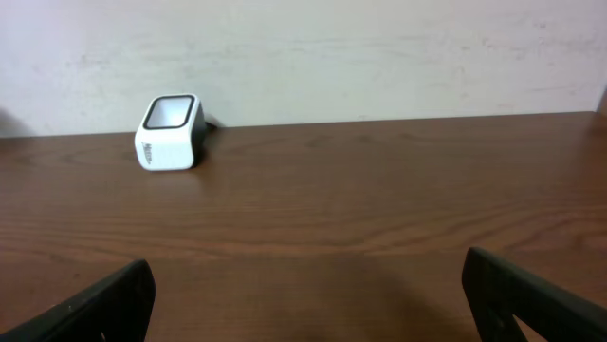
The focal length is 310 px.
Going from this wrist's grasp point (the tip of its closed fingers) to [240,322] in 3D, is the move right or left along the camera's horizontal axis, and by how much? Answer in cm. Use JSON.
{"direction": "left", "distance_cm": 4.9}

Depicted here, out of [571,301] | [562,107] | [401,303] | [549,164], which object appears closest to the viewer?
[571,301]

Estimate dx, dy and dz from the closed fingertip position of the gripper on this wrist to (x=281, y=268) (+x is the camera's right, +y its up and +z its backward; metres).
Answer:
(-0.018, -0.059, -0.198)

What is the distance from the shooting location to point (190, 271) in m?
0.30

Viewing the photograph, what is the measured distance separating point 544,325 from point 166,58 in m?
0.60

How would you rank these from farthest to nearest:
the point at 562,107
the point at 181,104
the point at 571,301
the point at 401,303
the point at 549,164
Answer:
1. the point at 562,107
2. the point at 181,104
3. the point at 549,164
4. the point at 401,303
5. the point at 571,301

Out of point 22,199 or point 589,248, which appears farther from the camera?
point 22,199

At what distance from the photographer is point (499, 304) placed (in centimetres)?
7.9

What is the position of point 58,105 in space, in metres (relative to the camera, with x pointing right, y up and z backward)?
(-0.471, 0.124, -0.592)

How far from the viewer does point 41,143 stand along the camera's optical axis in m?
0.60

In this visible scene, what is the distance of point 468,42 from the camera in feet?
1.61

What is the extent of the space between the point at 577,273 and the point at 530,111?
38.2 cm

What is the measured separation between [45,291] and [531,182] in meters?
0.55

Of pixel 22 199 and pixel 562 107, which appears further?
pixel 562 107

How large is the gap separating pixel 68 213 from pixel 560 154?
0.68 meters

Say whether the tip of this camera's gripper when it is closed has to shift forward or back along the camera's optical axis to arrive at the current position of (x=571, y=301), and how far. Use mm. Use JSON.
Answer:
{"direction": "back", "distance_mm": 33}

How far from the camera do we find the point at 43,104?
591 mm

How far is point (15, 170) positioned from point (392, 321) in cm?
62.4

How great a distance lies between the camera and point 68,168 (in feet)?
1.66

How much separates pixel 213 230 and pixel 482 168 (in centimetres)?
35.6

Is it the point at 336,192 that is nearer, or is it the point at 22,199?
the point at 336,192

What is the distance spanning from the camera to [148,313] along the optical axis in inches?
3.64

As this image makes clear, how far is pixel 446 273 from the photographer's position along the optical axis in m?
0.27

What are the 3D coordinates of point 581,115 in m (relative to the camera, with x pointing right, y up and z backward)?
(0.490, 0.095, -0.531)

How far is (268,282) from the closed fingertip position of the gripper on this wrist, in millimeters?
200

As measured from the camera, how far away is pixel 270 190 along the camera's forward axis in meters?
0.41

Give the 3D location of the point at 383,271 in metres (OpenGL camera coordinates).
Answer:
(0.076, -0.093, -0.281)
